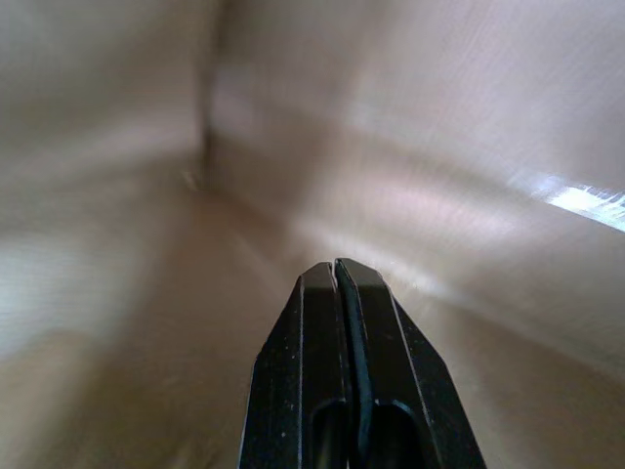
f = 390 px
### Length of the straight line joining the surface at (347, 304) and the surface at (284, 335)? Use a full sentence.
In the real scene, the surface at (347, 304) and the surface at (284, 335) are separated by 1.4 centimeters, point to point.

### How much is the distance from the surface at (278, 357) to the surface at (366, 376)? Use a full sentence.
Going straight from the surface at (278, 357) to the surface at (366, 376) covers 1.6 centimeters.

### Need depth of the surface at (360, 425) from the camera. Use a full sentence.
Measured from the camera, the surface at (360, 425) is 6.1 centimeters away.

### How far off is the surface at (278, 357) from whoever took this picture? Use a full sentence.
From the viewpoint of this photo, the surface at (278, 357) is 6.4 centimeters away.

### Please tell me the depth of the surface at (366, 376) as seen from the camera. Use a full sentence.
The z-distance from the camera to the surface at (366, 376) is 6.7 centimeters.

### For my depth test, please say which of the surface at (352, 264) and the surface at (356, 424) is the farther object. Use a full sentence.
Of the pair the surface at (352, 264) and the surface at (356, 424), the one farther out is the surface at (352, 264).

